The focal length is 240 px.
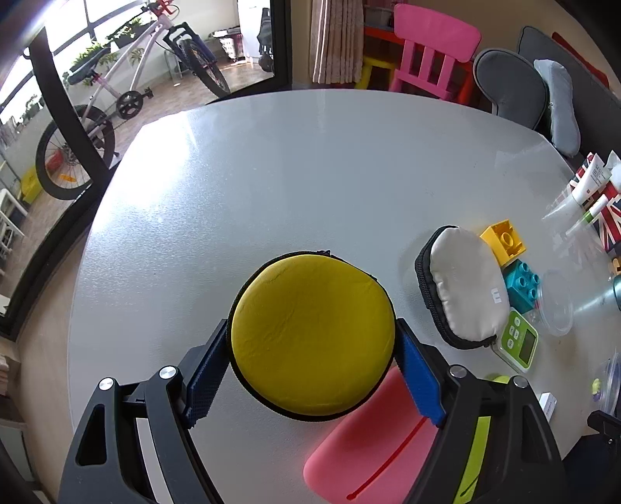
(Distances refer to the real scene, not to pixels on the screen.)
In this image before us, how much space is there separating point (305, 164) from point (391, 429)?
210 mm

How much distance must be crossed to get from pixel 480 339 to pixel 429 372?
0.243 ft

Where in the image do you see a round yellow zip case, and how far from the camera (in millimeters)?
(310, 333), 92 millimeters

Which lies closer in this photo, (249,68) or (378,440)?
(378,440)

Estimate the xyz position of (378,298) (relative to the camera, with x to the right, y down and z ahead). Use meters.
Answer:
(0.028, 0.015, 0.099)

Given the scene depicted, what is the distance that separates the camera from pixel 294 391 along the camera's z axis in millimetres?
84

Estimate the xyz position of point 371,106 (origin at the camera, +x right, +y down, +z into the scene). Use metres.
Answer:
(0.077, -0.207, 0.260)

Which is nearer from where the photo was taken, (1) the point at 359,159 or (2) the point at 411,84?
(1) the point at 359,159

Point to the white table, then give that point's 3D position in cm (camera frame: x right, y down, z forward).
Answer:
(271, 175), at (-3.6, -7.6, 19.5)

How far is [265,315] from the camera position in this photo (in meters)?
0.09

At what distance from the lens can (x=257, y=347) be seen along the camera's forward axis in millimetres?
90

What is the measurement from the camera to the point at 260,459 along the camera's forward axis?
0.10 m

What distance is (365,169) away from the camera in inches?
7.86

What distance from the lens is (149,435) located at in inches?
3.89

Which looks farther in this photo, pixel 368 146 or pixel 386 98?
pixel 386 98

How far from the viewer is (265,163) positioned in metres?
0.20

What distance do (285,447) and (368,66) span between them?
1.42 m

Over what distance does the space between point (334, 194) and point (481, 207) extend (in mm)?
146

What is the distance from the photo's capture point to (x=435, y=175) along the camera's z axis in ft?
0.66
